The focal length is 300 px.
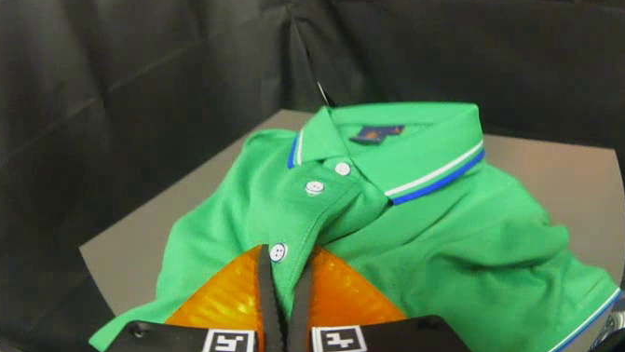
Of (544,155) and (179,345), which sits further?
(544,155)

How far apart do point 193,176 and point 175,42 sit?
65.3 centimetres

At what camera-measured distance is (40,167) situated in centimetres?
56.8

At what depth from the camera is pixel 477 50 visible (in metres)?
0.64

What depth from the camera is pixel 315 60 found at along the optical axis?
1.01m

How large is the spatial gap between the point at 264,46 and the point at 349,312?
39.60 inches

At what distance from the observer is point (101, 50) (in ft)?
1.92

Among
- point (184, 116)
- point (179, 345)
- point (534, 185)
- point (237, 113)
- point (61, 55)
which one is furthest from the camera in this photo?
point (237, 113)

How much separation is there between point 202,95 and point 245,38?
0.848 feet

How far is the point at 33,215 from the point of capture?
0.58 metres

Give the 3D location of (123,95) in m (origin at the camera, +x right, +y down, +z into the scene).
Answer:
(-0.505, -0.230, 0.675)

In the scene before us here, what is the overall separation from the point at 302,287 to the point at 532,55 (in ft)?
2.53

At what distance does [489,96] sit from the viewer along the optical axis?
2.329ft

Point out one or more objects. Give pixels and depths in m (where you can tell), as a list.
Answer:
- square black-and-white marker [226, 344]: 0.068 m
- shirt [417, 226]
- small dark label [377, 135]
- grey counter [127, 261]

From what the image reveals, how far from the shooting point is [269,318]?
90 millimetres

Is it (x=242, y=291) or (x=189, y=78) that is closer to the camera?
(x=242, y=291)

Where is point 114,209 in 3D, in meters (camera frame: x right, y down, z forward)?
(-0.576, 0.140, 0.764)

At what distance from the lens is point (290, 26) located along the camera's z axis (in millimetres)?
962
